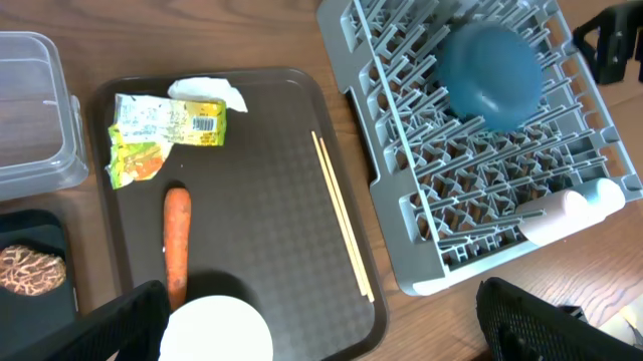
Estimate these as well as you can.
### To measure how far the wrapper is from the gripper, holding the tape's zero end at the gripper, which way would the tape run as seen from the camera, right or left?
left

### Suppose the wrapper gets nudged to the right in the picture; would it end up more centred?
yes

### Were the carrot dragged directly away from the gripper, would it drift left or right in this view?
left

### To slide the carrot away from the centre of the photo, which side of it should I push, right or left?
right

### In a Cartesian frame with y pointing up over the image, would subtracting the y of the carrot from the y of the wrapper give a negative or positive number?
positive

